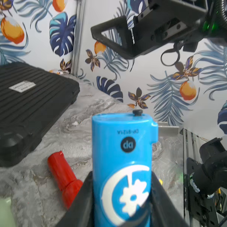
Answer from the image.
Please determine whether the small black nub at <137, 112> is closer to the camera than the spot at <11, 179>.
yes
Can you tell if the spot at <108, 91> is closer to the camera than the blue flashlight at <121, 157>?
no
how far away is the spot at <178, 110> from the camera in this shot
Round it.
63 centimetres
